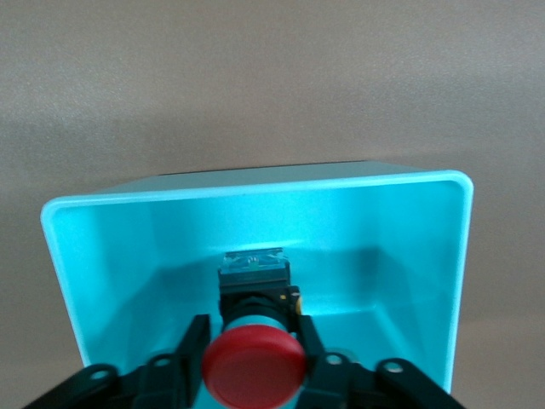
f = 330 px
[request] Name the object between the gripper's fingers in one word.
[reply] Button
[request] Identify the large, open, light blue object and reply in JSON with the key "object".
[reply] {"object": "bin"}
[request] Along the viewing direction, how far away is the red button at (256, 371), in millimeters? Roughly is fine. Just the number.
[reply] 118
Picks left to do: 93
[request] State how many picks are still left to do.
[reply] 93 picks
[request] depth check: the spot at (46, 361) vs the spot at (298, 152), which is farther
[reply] spot at (46, 361)
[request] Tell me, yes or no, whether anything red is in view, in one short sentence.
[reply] Yes, there is something red in view.
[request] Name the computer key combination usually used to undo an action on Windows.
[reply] Ctrl + Z
